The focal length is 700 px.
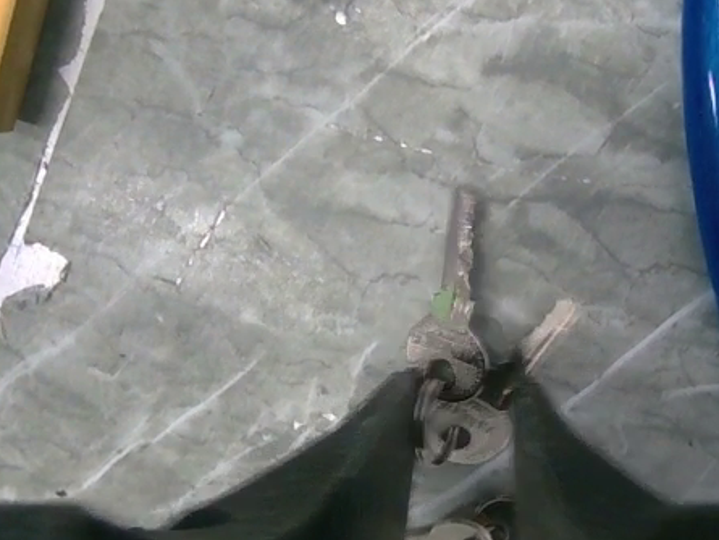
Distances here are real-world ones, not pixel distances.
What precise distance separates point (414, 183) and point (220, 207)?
0.04 metres

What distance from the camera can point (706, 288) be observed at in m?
0.14

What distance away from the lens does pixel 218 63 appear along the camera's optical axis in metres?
0.15

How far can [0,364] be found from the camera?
173 millimetres

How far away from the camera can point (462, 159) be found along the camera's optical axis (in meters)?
0.14

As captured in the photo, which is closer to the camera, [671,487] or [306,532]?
[306,532]

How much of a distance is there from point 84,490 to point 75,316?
0.04 meters

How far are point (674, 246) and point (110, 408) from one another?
0.13m

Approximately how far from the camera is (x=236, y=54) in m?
0.14

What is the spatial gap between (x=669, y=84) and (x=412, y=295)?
6.6 cm

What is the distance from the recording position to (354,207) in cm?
14.7

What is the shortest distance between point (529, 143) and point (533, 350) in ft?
0.14

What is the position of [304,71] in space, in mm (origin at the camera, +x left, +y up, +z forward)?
(10, 39, 143)

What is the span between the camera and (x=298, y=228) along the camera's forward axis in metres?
0.15

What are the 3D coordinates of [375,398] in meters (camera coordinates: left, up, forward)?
(-0.003, -0.023, 0.127)

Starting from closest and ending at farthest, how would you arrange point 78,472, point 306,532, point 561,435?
point 306,532, point 561,435, point 78,472

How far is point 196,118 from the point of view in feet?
0.49

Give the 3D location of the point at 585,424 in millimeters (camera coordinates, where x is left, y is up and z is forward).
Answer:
(-50, -34, 147)

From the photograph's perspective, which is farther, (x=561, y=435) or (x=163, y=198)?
(x=163, y=198)

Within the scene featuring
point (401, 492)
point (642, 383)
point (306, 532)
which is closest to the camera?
point (306, 532)

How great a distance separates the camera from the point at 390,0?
5.36 inches

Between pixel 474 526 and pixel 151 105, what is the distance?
112mm

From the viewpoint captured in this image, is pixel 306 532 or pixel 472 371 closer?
pixel 306 532
